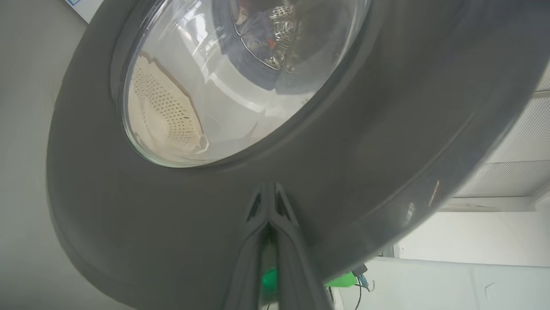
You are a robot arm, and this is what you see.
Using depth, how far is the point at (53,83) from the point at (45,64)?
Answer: 0.040 metres
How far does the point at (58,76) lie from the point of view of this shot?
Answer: 0.421 metres
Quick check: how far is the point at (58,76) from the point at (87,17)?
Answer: 0.153 metres
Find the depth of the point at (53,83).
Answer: 0.412 metres
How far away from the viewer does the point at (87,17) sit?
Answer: 0.451 metres
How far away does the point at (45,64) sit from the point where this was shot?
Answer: 0.401 metres
